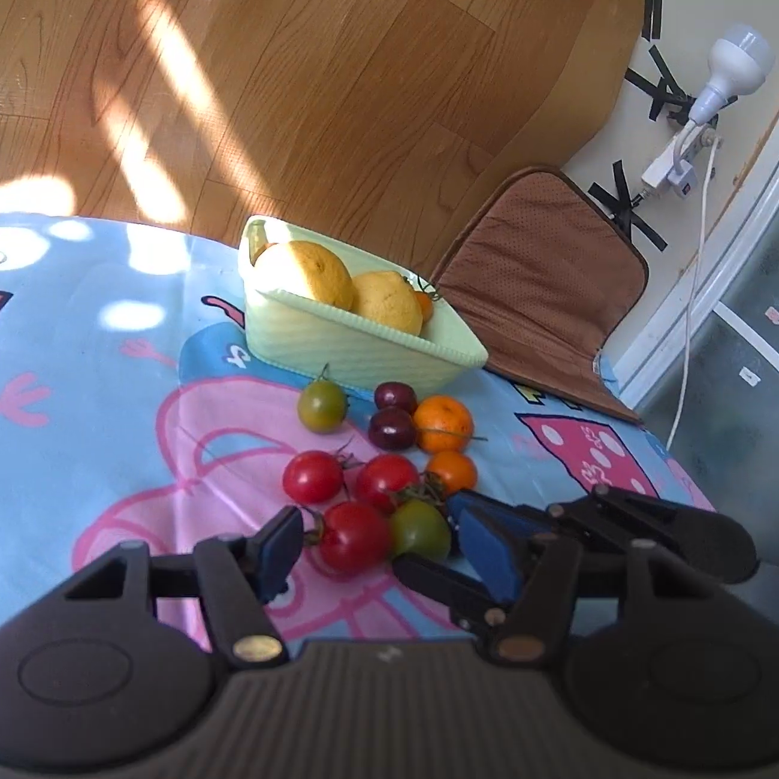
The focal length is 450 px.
Should I advise someone starting from the orange tomato at (443, 423) to search to the left in the image for the green tomato at (323, 404)?
yes
Which way in the image would the green tomato at (323, 404) need to slide to cover the orange tomato at (443, 423), left or right?
right
